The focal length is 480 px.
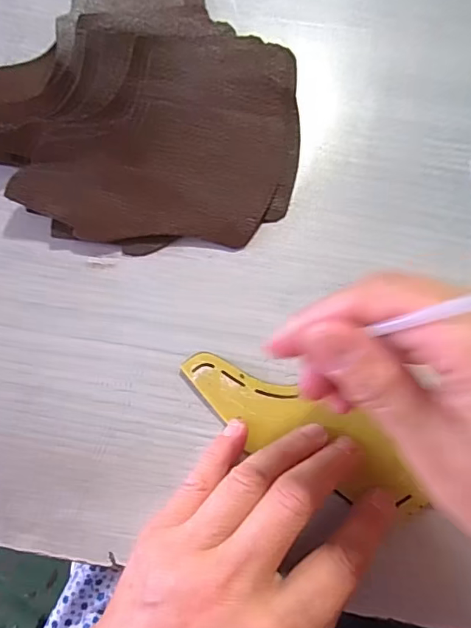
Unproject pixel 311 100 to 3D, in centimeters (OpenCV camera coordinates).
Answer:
(4.2, -12.0, 28.8)

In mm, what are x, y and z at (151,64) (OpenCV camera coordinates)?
(-45, -131, 260)

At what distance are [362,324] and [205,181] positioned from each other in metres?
0.135

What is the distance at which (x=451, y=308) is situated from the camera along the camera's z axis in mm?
143

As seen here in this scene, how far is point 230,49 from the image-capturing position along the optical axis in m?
0.272

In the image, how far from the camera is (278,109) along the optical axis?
10.60 inches

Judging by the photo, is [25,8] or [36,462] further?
[25,8]

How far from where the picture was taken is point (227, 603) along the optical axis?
17.8 centimetres

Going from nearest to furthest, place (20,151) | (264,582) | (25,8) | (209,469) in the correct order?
(264,582), (209,469), (20,151), (25,8)

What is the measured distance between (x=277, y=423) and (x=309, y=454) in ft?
0.086

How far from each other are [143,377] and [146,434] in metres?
0.029

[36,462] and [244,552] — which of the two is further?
[36,462]

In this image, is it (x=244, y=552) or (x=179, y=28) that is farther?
(x=179, y=28)

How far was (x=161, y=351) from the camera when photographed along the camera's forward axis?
25.0 cm

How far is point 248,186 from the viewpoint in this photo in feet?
0.868

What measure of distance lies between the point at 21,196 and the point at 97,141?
0.049 meters

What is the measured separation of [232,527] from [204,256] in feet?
0.451

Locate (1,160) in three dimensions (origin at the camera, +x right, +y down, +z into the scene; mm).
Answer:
(-124, -81, 252)

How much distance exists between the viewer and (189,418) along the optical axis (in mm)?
244

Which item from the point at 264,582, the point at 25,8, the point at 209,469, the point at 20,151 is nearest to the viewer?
the point at 264,582

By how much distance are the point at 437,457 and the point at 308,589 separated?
3.03 inches

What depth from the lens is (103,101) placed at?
25.8 cm

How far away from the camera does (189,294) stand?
257 mm
